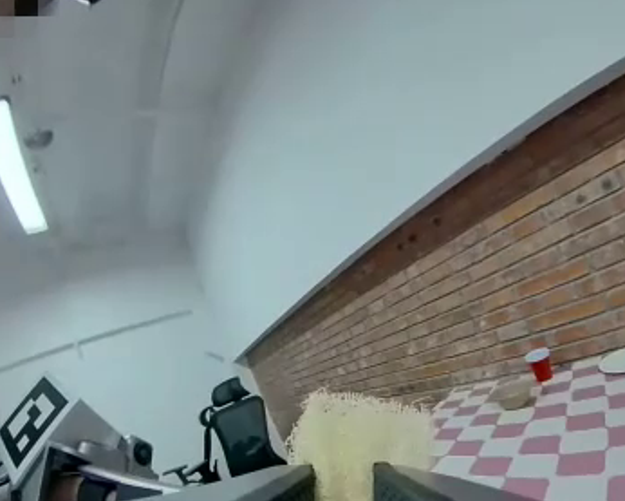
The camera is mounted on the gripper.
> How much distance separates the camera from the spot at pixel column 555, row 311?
Around 653 mm.
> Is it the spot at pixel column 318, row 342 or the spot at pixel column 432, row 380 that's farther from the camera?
The spot at pixel column 318, row 342.
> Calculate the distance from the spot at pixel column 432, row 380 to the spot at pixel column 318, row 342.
Around 863 mm.
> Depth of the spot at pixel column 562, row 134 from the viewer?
Around 633 mm.
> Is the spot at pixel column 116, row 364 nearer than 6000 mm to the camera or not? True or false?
True.
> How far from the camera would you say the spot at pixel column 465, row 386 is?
Around 900 mm.
